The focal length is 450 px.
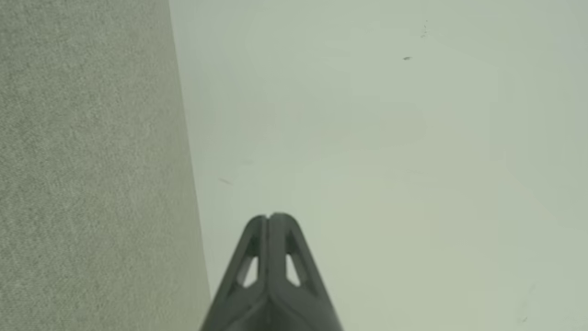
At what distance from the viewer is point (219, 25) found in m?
0.502

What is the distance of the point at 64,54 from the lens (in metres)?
0.247

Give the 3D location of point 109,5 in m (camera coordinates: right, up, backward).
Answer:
(-0.127, 0.110, -0.310)

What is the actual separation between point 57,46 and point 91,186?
0.270ft

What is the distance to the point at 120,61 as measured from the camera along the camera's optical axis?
324 mm

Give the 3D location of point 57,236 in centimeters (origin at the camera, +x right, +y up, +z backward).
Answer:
(-12.7, -3.8, -22.8)

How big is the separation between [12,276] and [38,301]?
25 millimetres

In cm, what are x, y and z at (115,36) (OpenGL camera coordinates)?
(-12.7, 9.2, -32.0)

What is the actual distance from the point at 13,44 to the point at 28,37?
0.014m

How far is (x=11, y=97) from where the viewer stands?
0.198m

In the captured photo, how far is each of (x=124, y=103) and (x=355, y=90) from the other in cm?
27.2

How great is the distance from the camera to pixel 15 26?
0.667ft

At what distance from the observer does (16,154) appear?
19.7cm

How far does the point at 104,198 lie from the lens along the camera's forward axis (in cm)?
28.4

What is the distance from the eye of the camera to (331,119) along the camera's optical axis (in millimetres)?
526

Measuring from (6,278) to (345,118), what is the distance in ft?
1.321

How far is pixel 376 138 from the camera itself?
20.98 inches
